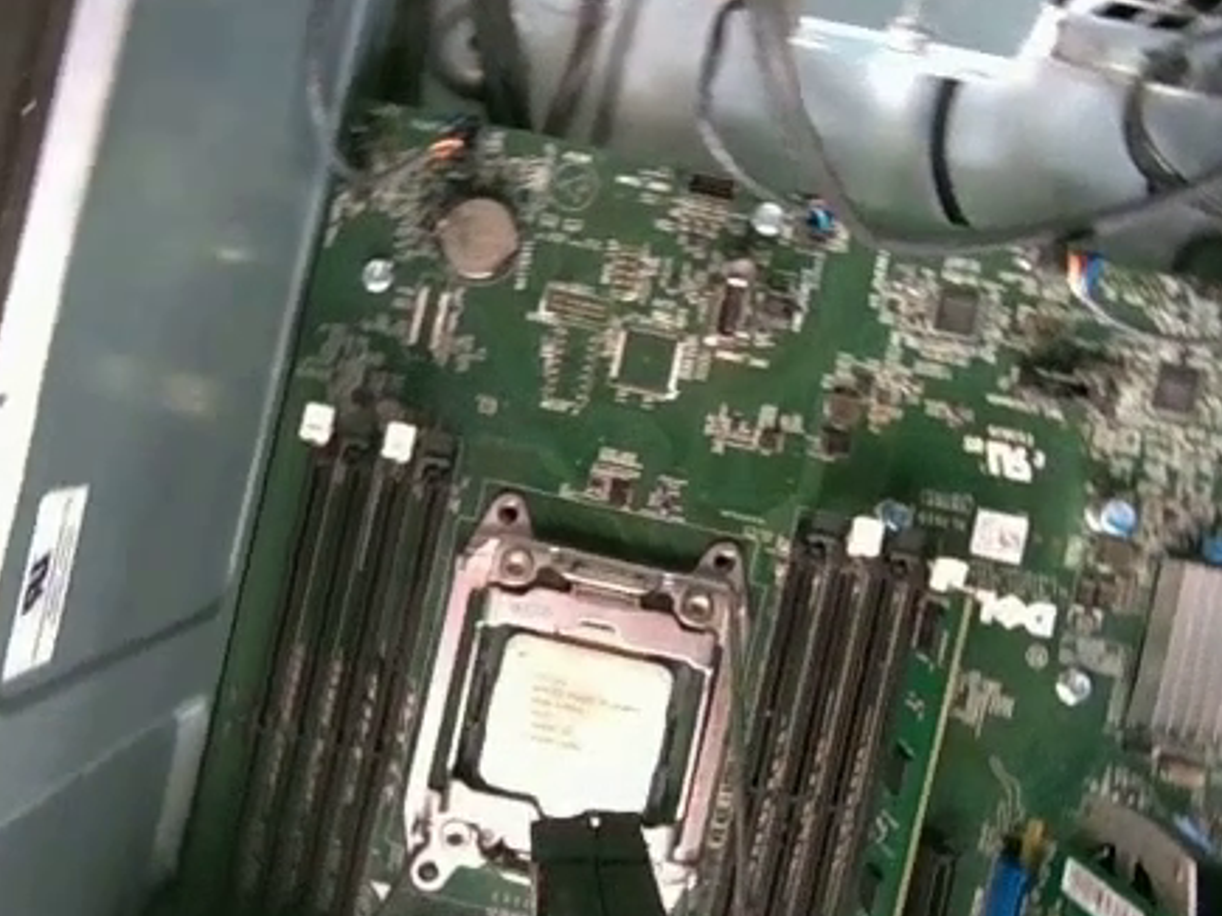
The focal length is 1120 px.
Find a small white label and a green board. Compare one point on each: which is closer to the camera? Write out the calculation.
Small white label: at (43, 585), depth ≈ 17.8 cm
Green board: at (757, 341), depth ≈ 28.4 cm
Compare the depths: 17.8 < 28.4
Answer: small white label
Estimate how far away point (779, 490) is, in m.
0.283
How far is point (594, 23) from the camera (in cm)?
30.1
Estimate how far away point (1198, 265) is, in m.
0.293
